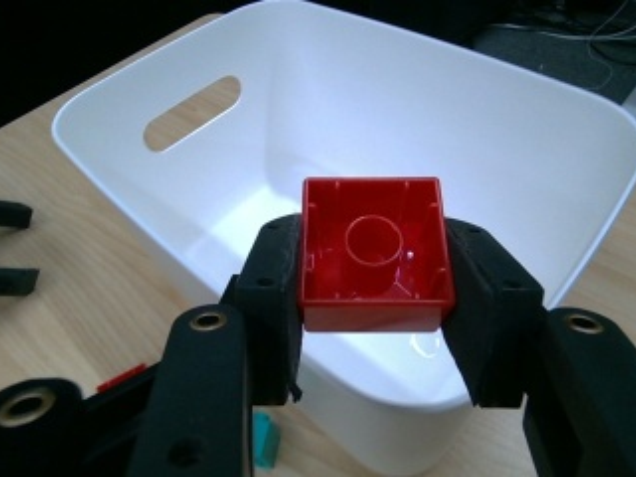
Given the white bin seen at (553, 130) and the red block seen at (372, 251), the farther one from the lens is the white bin.
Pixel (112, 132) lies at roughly 26.7 cm from the camera.
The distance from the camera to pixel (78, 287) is 35.1 cm.
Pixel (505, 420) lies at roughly 24.8 cm from the camera.
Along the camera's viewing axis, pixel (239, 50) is 30.3 cm out.
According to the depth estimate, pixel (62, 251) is 37.8 cm from the camera.
